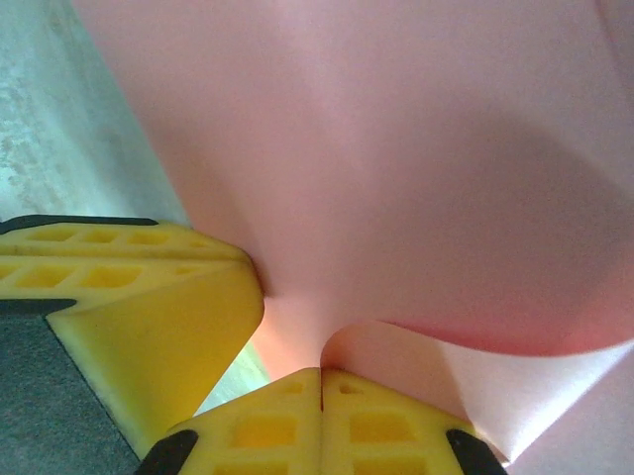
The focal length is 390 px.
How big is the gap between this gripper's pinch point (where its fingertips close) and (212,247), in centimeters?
4.3

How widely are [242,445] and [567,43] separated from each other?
0.229 feet

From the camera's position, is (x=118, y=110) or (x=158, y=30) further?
(x=118, y=110)

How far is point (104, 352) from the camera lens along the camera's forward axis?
6.6 cm

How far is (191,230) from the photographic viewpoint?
11.0 cm

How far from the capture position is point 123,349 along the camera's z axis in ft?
0.223

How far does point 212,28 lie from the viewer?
0.229 ft

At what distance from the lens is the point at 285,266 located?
0.086 metres

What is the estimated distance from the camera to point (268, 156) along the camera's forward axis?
0.244 ft

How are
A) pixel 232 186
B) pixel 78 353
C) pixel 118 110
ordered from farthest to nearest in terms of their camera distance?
pixel 118 110 > pixel 232 186 > pixel 78 353

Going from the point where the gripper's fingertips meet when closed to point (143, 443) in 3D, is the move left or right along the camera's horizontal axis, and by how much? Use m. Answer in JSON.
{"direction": "left", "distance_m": 0.033}

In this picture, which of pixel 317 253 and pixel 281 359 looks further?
pixel 281 359

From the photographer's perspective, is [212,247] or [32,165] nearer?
[212,247]

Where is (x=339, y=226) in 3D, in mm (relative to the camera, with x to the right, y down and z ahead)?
(4, -3, 69)

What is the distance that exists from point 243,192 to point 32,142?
0.180 metres

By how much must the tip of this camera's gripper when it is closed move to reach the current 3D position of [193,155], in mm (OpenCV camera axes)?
(-30, -56, 0)

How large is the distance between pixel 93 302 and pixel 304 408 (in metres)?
0.042

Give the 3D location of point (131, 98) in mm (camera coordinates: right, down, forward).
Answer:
(-50, -38, 103)

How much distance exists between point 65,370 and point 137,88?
0.070m

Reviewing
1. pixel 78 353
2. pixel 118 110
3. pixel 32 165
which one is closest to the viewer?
pixel 78 353

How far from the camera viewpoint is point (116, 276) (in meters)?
0.081

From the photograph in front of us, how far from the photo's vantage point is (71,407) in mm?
67

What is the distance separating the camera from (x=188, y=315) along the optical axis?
0.078 meters

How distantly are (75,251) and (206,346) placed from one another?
0.040m

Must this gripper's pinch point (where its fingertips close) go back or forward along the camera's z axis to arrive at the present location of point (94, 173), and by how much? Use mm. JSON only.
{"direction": "forward", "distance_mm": 58}

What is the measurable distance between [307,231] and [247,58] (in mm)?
33

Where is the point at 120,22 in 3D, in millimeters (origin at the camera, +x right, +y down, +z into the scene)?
(-46, -52, 91)
